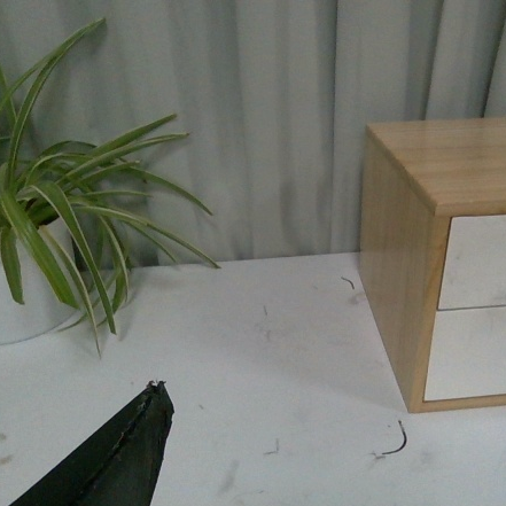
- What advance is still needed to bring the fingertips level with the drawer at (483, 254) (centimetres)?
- 22.2 centimetres
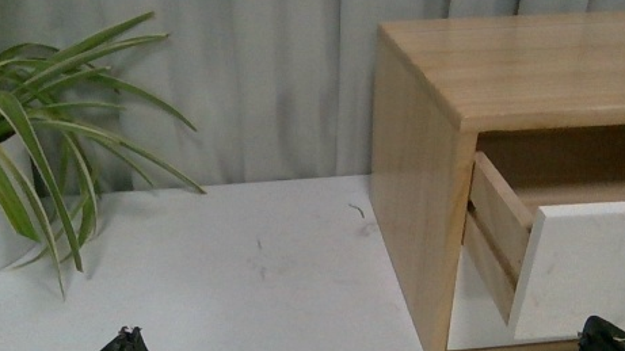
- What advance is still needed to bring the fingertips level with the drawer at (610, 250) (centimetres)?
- 13.6 centimetres
